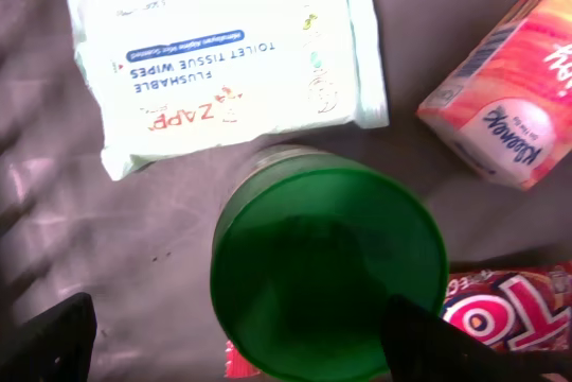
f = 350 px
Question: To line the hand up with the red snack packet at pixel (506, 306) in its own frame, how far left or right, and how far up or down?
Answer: right 12.6 centimeters / down 4.5 centimeters

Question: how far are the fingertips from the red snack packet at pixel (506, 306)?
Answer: ~14.2 centimeters

